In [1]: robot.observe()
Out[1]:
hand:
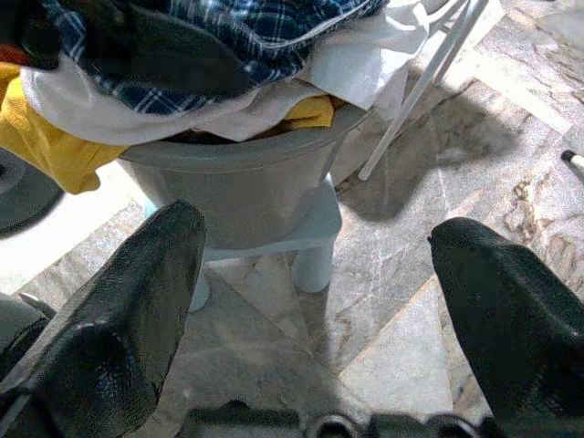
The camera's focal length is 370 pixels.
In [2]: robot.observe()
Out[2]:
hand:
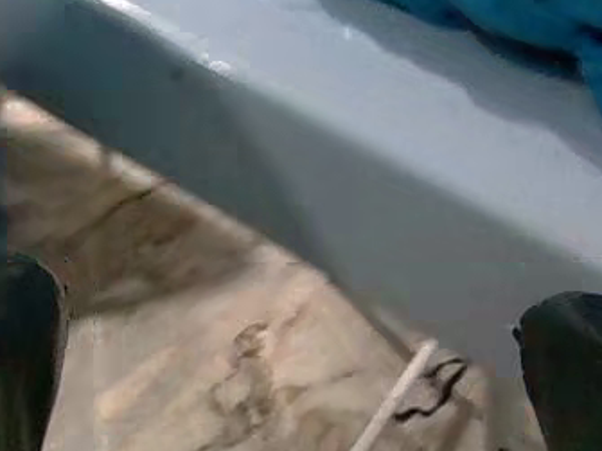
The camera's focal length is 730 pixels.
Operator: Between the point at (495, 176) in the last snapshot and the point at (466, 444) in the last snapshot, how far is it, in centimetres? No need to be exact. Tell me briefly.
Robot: It comes to 91 centimeters.
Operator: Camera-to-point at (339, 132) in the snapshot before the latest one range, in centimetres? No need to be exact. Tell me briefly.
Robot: 26 centimeters or so.
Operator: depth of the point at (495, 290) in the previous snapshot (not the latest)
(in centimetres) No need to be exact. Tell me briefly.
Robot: About 7 centimeters.
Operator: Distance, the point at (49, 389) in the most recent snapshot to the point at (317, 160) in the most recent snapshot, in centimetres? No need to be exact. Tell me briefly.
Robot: About 8 centimeters.
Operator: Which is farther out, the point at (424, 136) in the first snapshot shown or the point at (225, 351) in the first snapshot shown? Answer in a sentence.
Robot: The point at (424, 136) in the first snapshot shown is further away.
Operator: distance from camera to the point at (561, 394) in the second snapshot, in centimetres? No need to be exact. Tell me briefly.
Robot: It's 10 centimeters away.
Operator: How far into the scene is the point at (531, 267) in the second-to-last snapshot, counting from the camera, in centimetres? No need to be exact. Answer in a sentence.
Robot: The point at (531, 267) in the second-to-last snapshot sits about 7 centimeters away.
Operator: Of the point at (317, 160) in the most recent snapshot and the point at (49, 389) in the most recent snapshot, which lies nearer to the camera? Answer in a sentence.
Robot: The point at (49, 389) in the most recent snapshot is closest.
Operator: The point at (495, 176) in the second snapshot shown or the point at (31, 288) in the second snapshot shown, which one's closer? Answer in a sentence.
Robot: I'd say the point at (31, 288) in the second snapshot shown.
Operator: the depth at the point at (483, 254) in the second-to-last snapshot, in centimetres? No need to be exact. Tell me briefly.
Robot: Roughly 8 centimeters.
